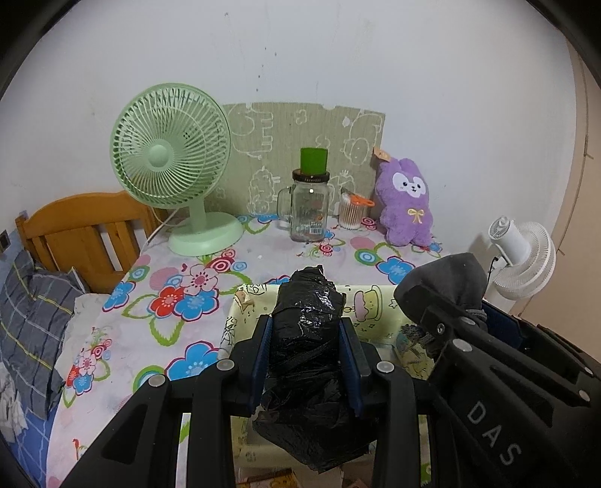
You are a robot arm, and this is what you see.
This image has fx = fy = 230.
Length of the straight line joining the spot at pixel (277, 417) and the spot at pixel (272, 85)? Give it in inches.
About 22.3 in
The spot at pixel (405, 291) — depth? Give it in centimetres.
About 12.5 cm
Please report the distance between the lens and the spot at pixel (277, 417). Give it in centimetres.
About 8.5 cm
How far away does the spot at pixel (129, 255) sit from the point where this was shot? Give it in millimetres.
About 584 mm
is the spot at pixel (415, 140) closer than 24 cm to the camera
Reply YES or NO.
NO
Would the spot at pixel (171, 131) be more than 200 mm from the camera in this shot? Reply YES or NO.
YES
